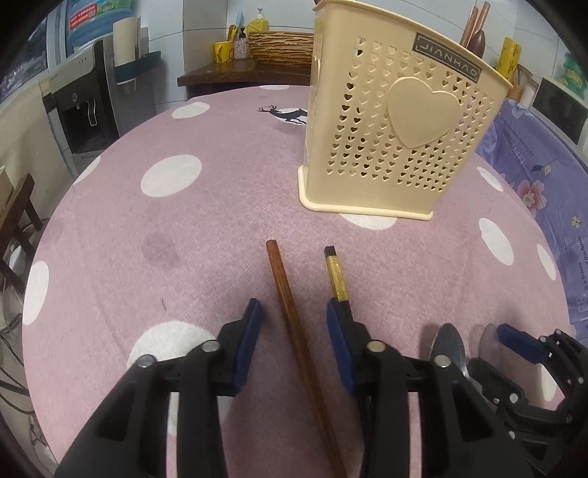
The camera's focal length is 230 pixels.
(1) Is it the case that the point at (286, 210) is closer to the camera than the point at (427, 310)? Answer yes or no.
Solution: No.
(2) depth of the point at (387, 223)
In inches, please.
Solution: 7.2 in.
(3) How far is the point at (297, 306) from where the picture was taken, in inches?
Solution: 5.2 in.
(4) In this picture, how far from the camera is the point at (289, 356), in inches?
Solution: 4.5 in.
(5) Camera-to-point at (192, 160) range, in inches?
Solution: 8.4 in.
(6) More than 4 in between the camera and the point at (166, 370)? Answer yes or no.
Solution: No.
